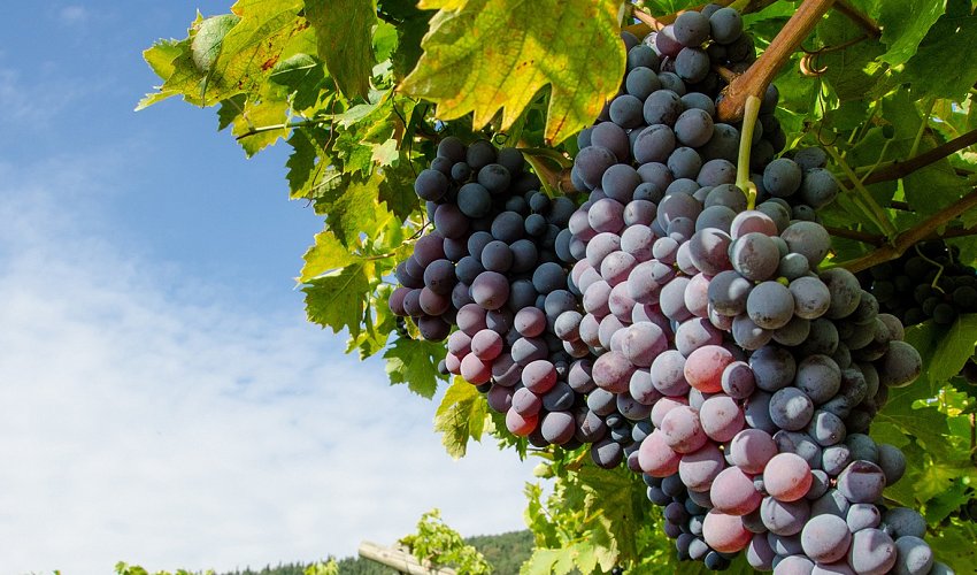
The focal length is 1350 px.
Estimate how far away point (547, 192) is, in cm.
66.6
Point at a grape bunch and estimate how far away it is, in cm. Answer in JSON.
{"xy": [500, 291], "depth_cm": 64.2}
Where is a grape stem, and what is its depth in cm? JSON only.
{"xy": [746, 150], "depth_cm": 57.3}
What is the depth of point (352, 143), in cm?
77.3
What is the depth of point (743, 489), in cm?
53.5
